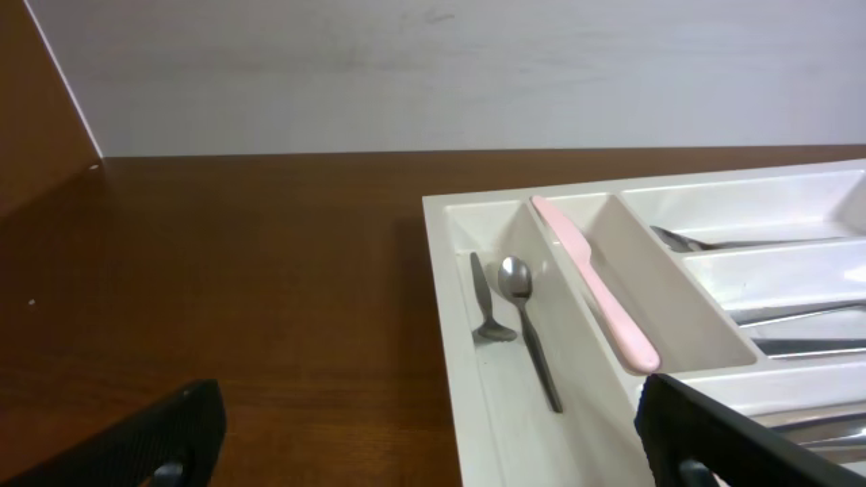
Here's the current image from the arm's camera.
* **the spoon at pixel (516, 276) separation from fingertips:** 284 mm
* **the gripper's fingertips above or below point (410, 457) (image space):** above
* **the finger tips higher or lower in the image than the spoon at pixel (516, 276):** lower
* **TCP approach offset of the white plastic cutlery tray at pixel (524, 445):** 109 mm
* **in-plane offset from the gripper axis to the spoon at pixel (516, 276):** right: 68 mm, then down: 115 mm
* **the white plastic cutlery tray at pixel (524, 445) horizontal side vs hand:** right
